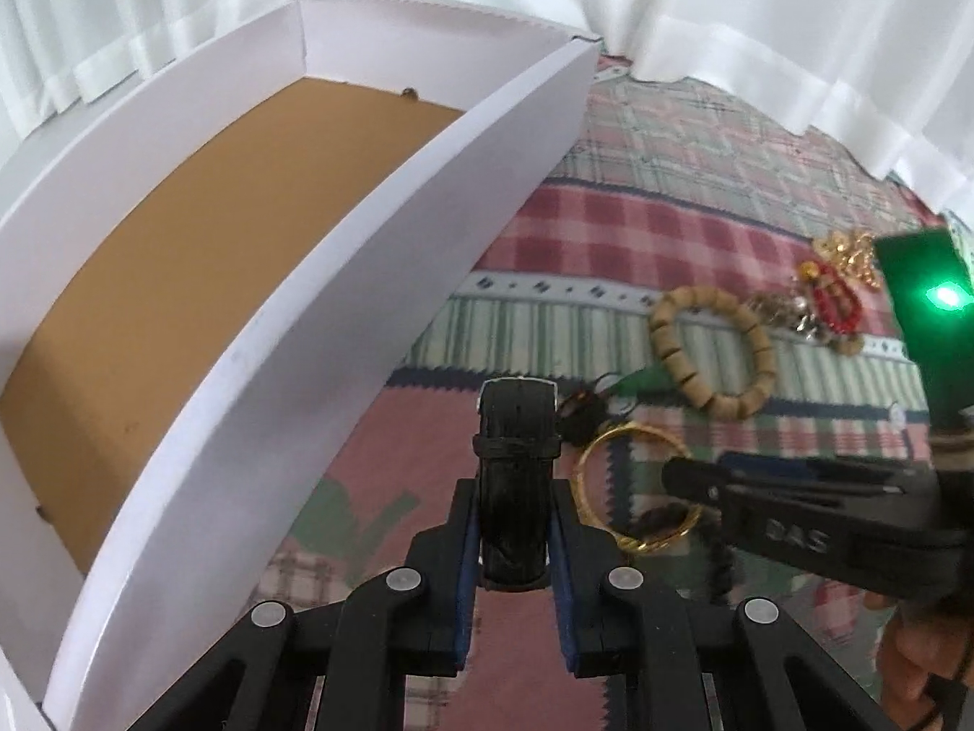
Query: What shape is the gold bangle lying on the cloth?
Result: A round ring
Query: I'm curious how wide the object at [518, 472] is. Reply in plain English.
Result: Best guess: 17 mm.
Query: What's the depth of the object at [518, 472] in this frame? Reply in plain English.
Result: 99 mm or so.
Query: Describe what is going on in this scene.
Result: A black gripper is holding a dark object above a surface covered with a patchwork-patterned cloth. Bracelets and other jewelry lie on the cloth to the right, near a second gripper with a green light and part of a hand. An open white box with a brown bottom sits on the left, and white curtains hang at the back.
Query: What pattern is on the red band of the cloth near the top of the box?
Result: Checked, in red and pink
